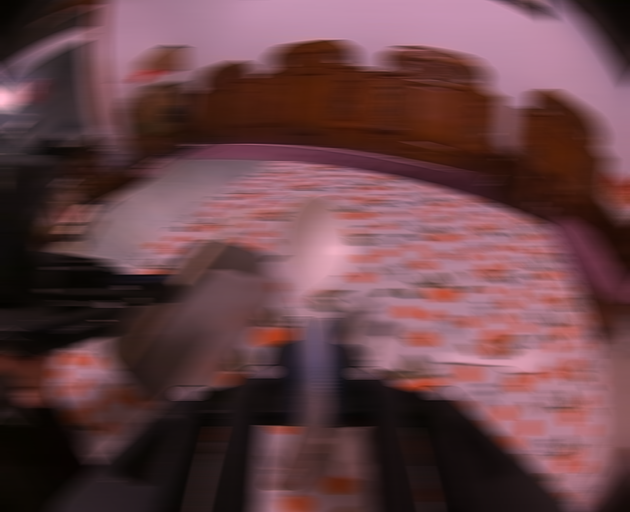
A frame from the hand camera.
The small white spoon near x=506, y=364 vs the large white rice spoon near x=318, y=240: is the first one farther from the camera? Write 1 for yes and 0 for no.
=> 1
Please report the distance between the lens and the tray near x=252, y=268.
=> about 31.1 centimeters
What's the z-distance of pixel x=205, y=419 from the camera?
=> about 6.1 centimeters
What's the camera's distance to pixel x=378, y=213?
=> about 45.0 centimeters
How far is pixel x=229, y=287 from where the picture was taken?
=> about 31.5 centimeters
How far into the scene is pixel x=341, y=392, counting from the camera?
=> about 7.3 centimeters
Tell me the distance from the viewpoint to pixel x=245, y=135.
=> about 142.9 centimeters
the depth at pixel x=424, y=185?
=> about 56.1 centimeters
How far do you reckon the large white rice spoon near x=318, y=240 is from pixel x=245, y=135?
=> about 160.0 centimeters
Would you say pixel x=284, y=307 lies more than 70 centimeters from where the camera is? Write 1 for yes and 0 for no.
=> 0
